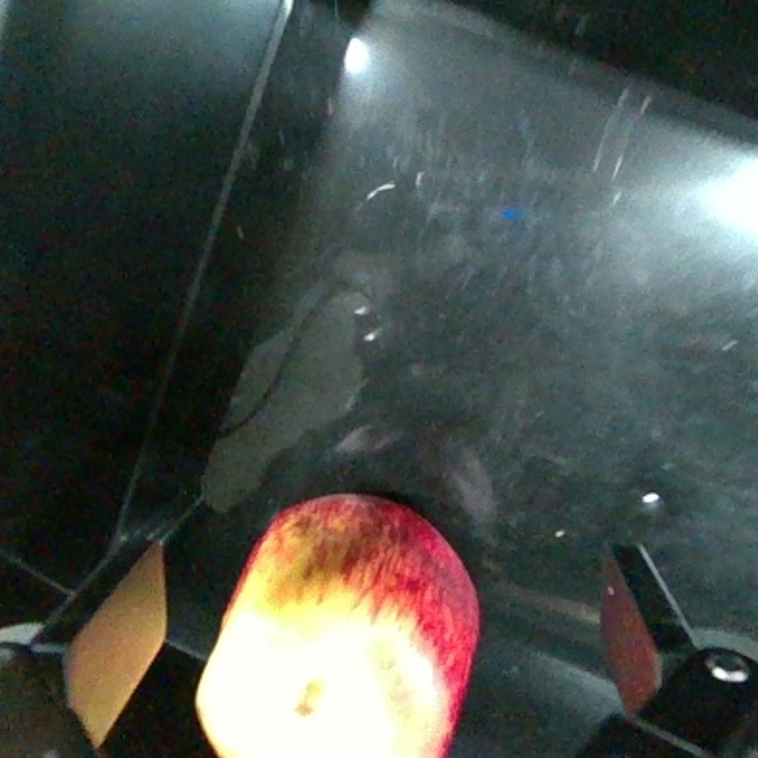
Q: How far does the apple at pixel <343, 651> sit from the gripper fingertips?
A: About 16 mm from the apple at pixel <343, 651>.
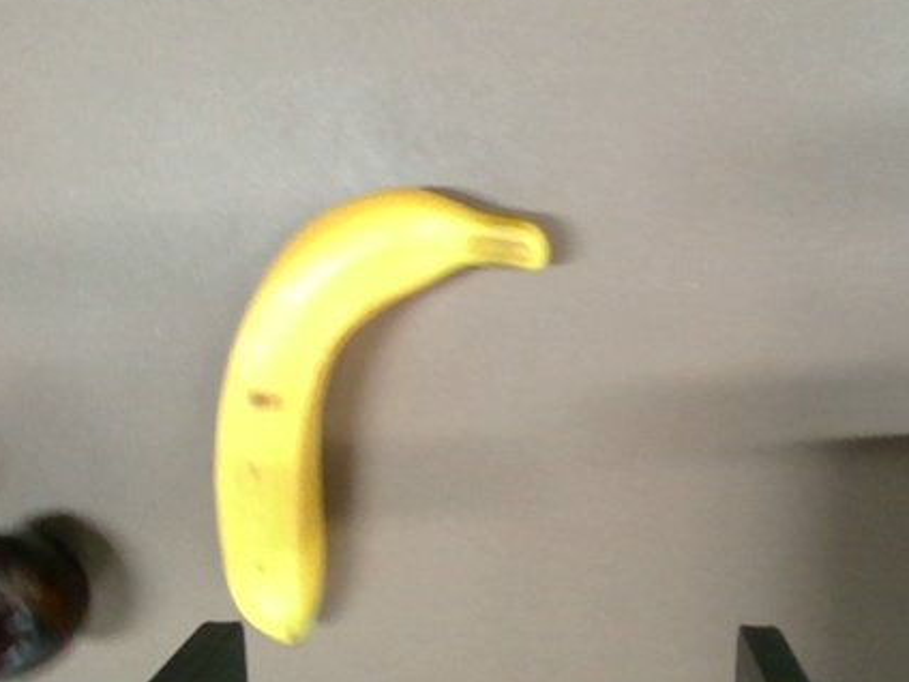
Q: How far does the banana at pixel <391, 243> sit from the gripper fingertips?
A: About 153 mm from the banana at pixel <391, 243>.
